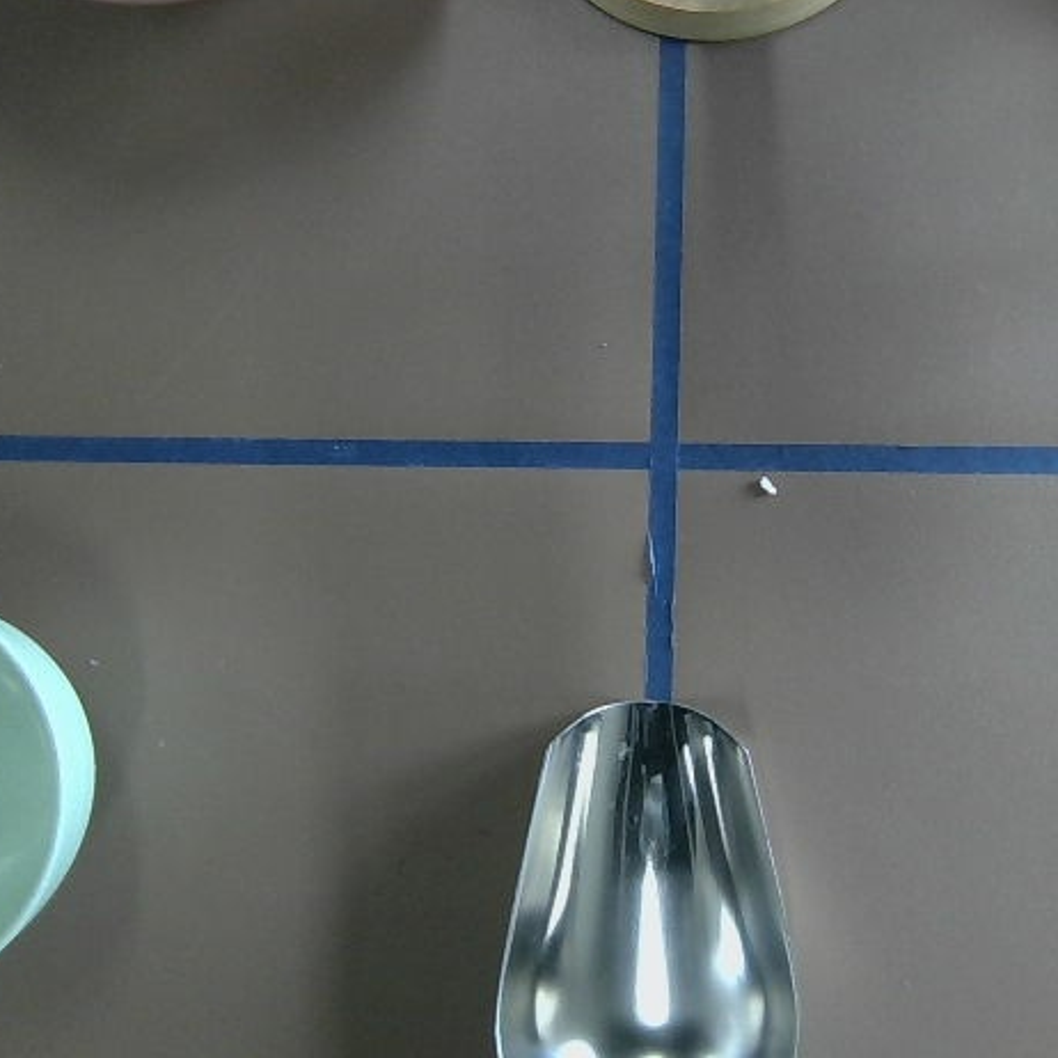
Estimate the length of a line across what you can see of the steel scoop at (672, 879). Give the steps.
True size ~ 8.6 cm
Endpoints: (520, 879), (775, 879)
Size in pixels = 775 - 520 = 255 px
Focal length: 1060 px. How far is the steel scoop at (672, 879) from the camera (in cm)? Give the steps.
Depth = focal length * true size / size in pixels = 1060 * 8.6 / 255 = 35.7 cm
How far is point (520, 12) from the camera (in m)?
0.404
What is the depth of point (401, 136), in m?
0.403
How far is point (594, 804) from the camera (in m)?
0.366
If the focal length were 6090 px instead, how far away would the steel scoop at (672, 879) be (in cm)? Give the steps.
Depth = focal length * true size / size in pixels = 6090 * 8.6 / 255 = 205.4 cm
